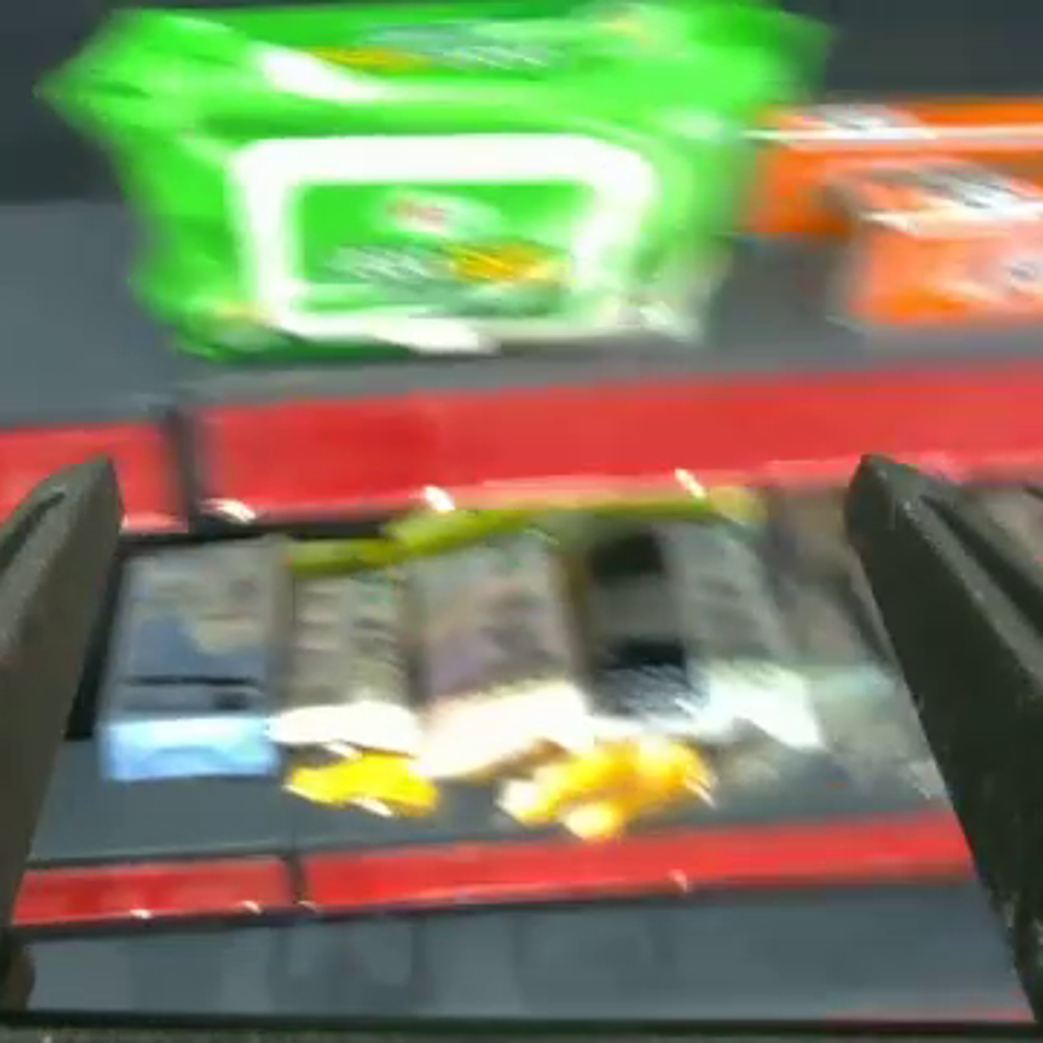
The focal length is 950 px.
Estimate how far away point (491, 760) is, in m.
0.654
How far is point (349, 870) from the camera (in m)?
0.681
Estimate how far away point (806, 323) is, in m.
0.353
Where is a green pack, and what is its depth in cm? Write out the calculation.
Location: (430, 175)
Edges: (128, 187), (748, 168)
Size in the image = sqrt((748 - 128)^2 + (187 - 168)^2) = 620 px
Actual size: about 18.9 cm
Depth = focal length * actual size / size in the image = 950 * 18.9 / 620 = 29.0 cm
